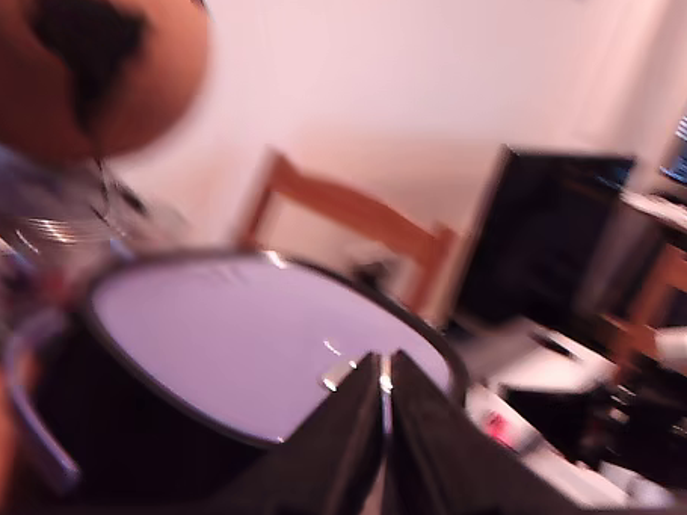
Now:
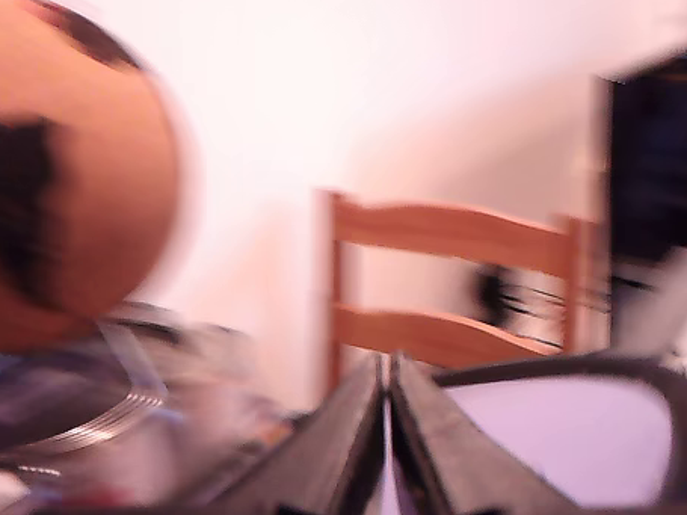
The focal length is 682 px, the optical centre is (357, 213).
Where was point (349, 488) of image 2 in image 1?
on the gripper
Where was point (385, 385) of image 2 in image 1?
on the gripper
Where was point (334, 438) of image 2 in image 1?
on the gripper
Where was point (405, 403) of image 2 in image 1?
on the gripper
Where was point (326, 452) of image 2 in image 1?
on the gripper
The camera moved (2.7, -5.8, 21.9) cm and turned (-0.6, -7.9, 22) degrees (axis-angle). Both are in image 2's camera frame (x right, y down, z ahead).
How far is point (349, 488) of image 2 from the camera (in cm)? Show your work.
Match in image 1: it moves with the camera, so can't triangulate
Depth ≈ 8.9 cm
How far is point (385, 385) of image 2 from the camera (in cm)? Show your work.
Match in image 1: it moves with the camera, so can't triangulate
Depth ≈ 11.6 cm
